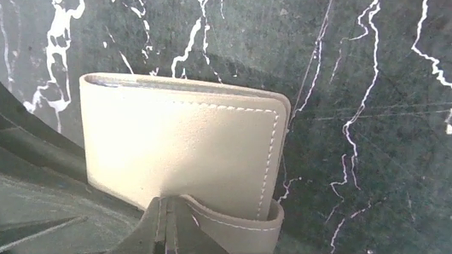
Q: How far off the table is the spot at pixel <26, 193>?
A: It's 5.8 centimetres up.
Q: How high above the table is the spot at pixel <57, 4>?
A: It's 0.0 centimetres up.
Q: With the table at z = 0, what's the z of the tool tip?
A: The tips are 2.4 centimetres up.
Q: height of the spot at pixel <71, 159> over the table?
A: It's 3.3 centimetres up.
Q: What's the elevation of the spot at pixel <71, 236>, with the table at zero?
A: Its height is 4.8 centimetres.
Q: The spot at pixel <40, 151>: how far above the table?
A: Its height is 4.1 centimetres.
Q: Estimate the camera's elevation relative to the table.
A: The camera is at 12.4 centimetres.
